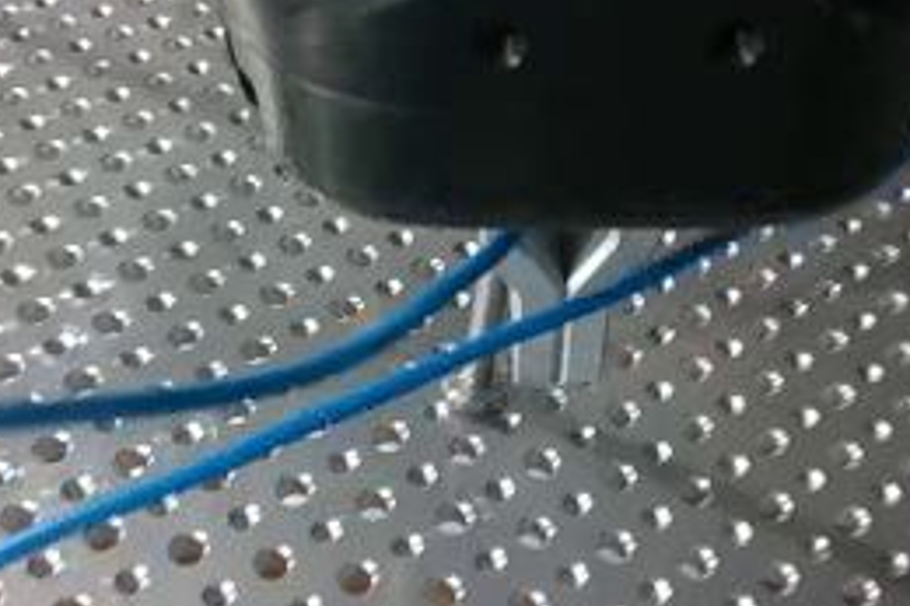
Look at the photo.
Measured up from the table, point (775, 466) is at 0.0 centimeters.
